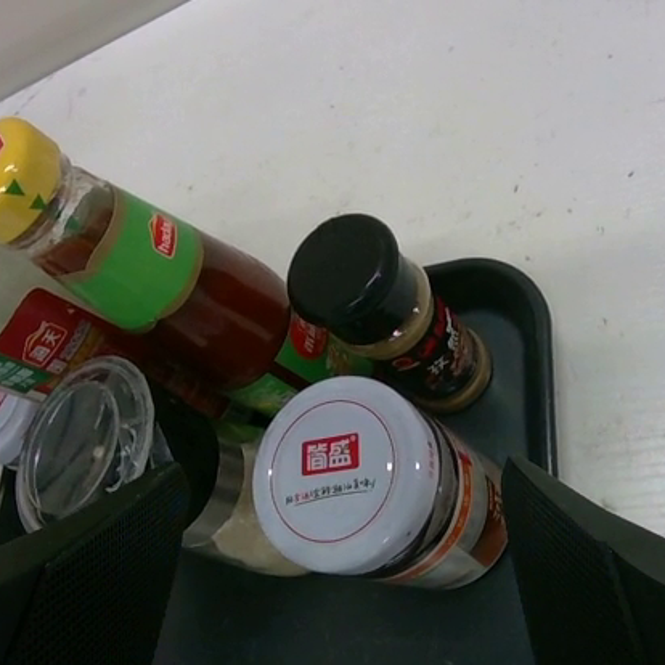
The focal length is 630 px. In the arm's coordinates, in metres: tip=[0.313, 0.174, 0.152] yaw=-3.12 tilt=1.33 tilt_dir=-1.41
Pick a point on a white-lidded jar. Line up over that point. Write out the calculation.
White-lidded jar: pixel (370, 490)
Going straight down, the gripper lands at: (421, 510)
Gap right in the picture ~ -0.012 m
Gap up in the picture ~ 0.005 m
Picture right, in the arm's axes = (cos(yaw), sin(yaw)) = (cos(-3.12), sin(-3.12)) = (-1.000, -0.022)
Picture up, in the arm's axes = (-sin(yaw), cos(yaw)) = (0.022, -1.000)
Move = gap right * picture right + gap up * picture up = -0.012 * (-1.000, -0.022) + 0.005 * (0.022, -1.000) = (0.012, -0.005) m
New position = tip + move = (0.313, 0.174) + (0.012, -0.005) = (0.325, 0.169) m
Distance to move = sqrt(0.012**2 + (-0.005)**2) = 0.013 m
Lined up to begin with (within 0.02 m)? 0.013 < 0.02, so yes
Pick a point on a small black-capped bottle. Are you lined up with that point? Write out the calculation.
Small black-capped bottle: pixel (352, 285)
Going straight down, the gripper lands at: (421, 510)
Gap right in the picture ~ -0.012 m
Gap up in the picture ~ 0.069 m
Picture right, in the arm's axes = (cos(yaw), sin(yaw)) = (cos(-3.12), sin(-3.12)) = (-1.000, -0.022)
Picture up, in the arm's axes = (-sin(yaw), cos(yaw)) = (0.022, -1.000)
Move = gap right * picture right + gap up * picture up = -0.012 * (-1.000, -0.022) + 0.069 * (0.022, -1.000) = (0.014, -0.069) m
New position = tip + move = (0.313, 0.174) + (0.014, -0.069) = (0.327, 0.105) m
Distance to move = sqrt(0.014**2 + (-0.069)**2) = 0.070 m
Lined up (within 0.02 m)? 0.070 >= 0.02, so no
